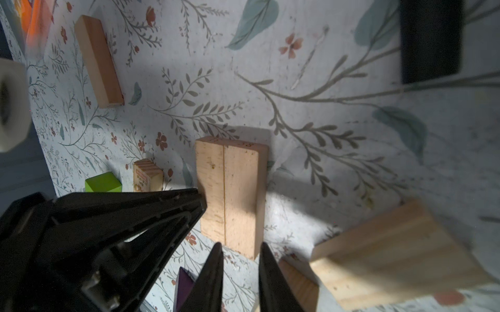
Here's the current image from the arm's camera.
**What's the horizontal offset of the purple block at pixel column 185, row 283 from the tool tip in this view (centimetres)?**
6.0 centimetres to the left.

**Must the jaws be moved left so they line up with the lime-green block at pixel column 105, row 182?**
Yes.

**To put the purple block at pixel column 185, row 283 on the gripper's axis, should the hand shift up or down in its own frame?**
Down.

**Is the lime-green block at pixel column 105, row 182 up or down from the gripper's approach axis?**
Down.

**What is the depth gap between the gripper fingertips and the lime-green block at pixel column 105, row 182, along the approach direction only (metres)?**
0.125 metres.

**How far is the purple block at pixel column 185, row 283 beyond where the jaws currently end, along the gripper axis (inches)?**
2.0 inches.

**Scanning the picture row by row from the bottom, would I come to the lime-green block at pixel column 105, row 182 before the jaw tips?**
No.

